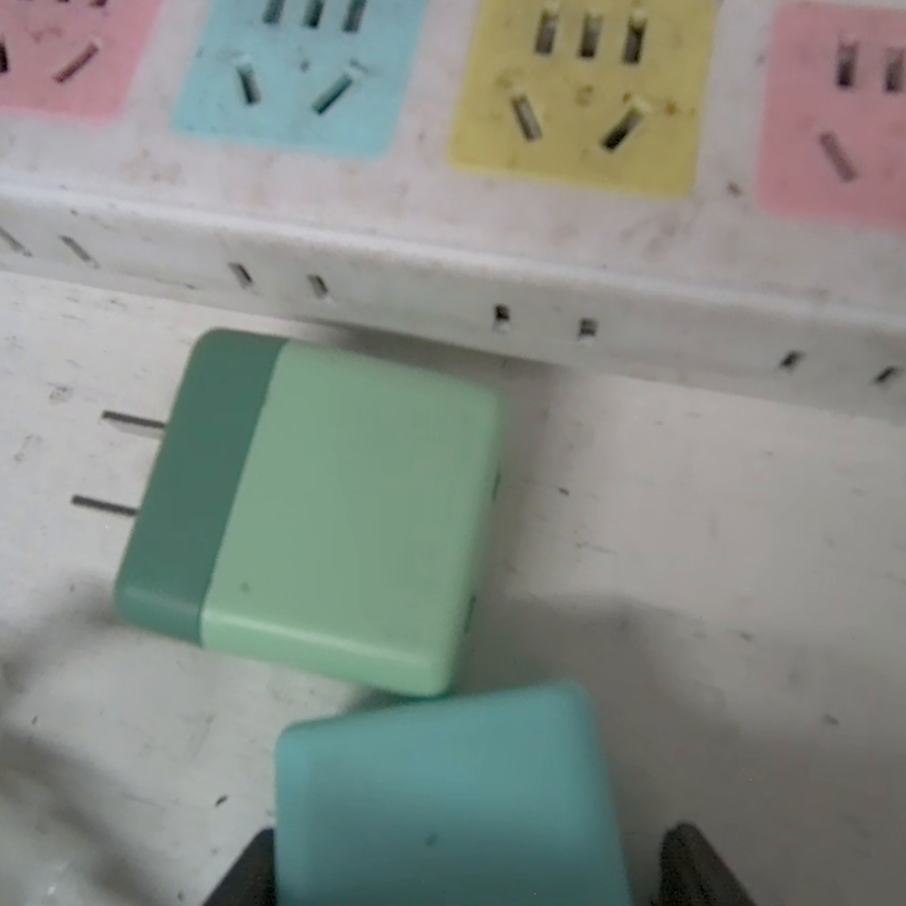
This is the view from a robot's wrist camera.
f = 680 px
Someone named the side of the green adapter that the power strip is on and got it right. Which side did they name, left or right?
Answer: Right.
To shrink the gap between the power strip and the green adapter, which way in the picture should the power strip be slid, right or left?
Answer: Left.
Sweeping a ruler's edge top-to-bottom across the picture, which object does it meet first, the power strip or the green adapter?
Answer: The power strip.
